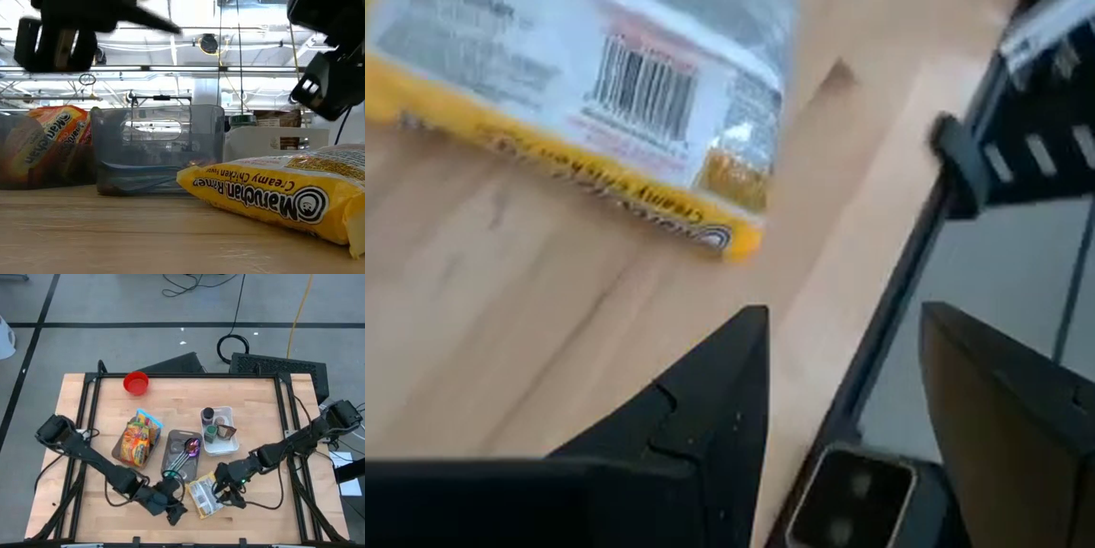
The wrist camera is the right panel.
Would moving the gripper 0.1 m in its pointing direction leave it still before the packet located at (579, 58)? Nope.
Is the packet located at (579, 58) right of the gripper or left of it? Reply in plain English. The answer is left.
